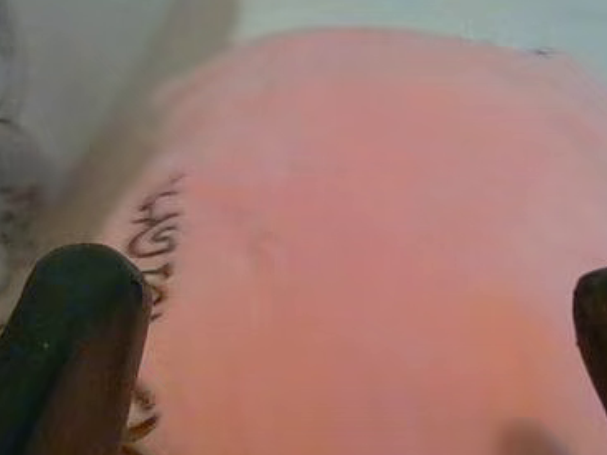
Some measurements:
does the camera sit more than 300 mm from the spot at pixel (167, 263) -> No
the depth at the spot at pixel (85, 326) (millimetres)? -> 76 mm, roughly.
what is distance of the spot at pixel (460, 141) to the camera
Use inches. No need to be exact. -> 9 in from the camera.
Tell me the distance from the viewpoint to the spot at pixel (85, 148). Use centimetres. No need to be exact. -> Roughly 34 cm.
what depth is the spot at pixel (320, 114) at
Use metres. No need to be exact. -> Somewhere near 0.23 m.
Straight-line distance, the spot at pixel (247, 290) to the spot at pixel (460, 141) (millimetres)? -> They're about 94 mm apart.
